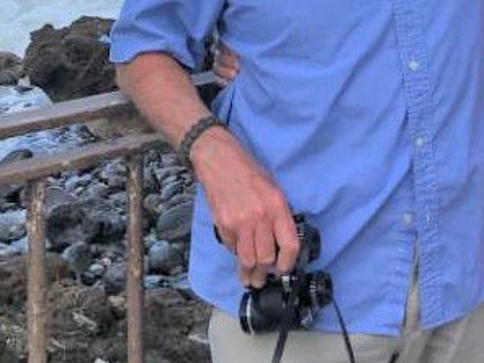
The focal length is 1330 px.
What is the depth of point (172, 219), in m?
6.695
